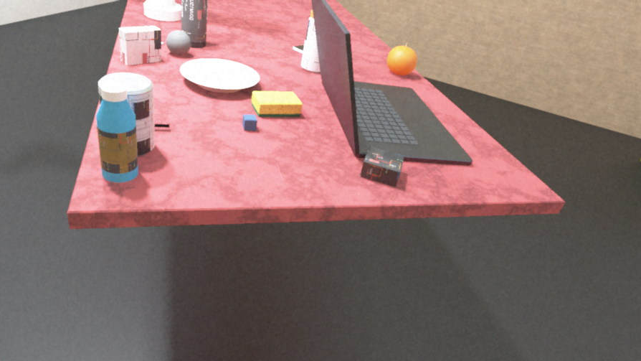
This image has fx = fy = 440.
Is pixel [353, 319] in excess of 1200 millimeters from the lens?
Options: Yes | No
Answer: Yes
From the camera, how far is the block at [249, 122]?
Options: 807 millimeters | 7335 millimeters | 1684 millimeters | 3514 millimeters
Answer: 807 millimeters
how far is the block at [249, 122] from the box at [140, 44] in real life
Options: 352 millimeters | 142 millimeters | 554 millimeters | 224 millimeters
Answer: 352 millimeters
Of pixel [171, 33] and the sponge at [276, 104], which lies nearer to the camera?
Options: pixel [171, 33] | the sponge at [276, 104]
Answer: the sponge at [276, 104]
Identify the one closer to the camera: the box at [140, 44] or pixel [226, 240].
Options: pixel [226, 240] | the box at [140, 44]
Answer: the box at [140, 44]
